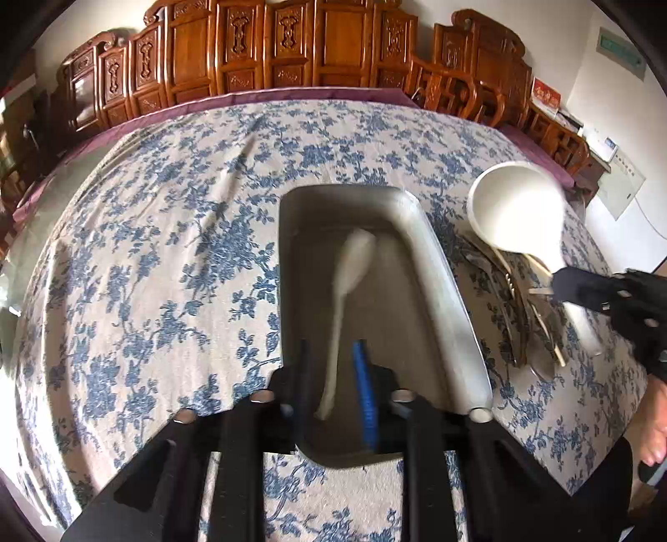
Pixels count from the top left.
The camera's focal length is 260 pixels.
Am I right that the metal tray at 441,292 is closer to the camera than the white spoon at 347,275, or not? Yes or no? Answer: yes
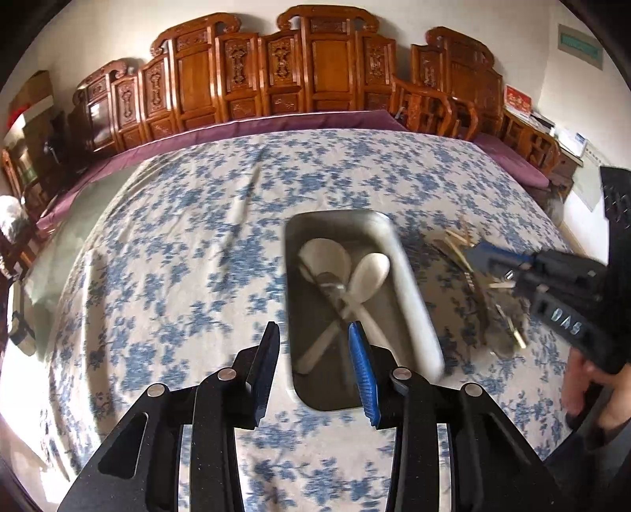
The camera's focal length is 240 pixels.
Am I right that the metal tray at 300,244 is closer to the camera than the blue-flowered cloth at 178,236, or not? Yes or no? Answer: yes
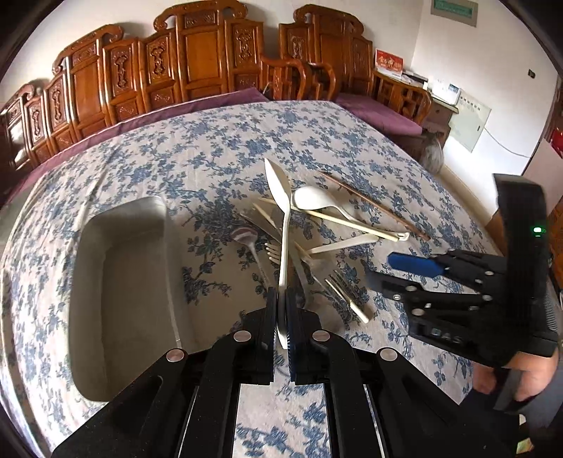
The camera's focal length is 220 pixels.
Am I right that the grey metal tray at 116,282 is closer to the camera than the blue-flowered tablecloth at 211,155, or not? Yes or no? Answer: yes
